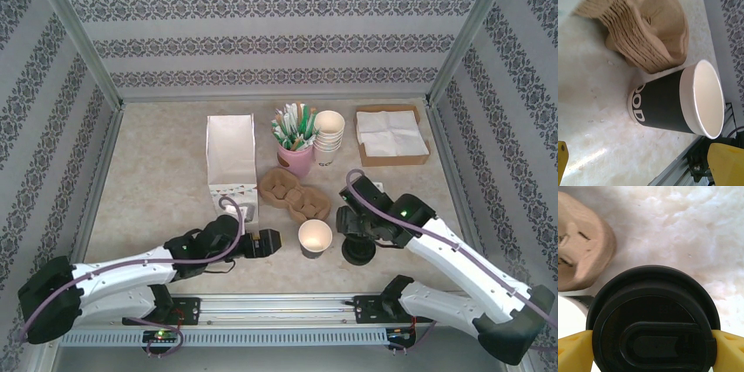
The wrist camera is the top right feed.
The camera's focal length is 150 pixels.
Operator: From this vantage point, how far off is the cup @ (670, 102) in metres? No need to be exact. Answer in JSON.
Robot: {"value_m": 0.16}
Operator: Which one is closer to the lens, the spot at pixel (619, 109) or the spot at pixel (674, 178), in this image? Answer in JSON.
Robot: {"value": "spot at pixel (619, 109)"}
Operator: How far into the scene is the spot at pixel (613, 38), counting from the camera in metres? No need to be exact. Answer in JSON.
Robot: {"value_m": 0.17}
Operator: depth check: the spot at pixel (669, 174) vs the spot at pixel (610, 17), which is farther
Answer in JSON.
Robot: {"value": "spot at pixel (669, 174)"}
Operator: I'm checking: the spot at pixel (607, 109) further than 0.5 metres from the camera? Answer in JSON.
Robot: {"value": false}
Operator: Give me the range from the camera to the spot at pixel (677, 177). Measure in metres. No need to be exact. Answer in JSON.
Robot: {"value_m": 0.30}
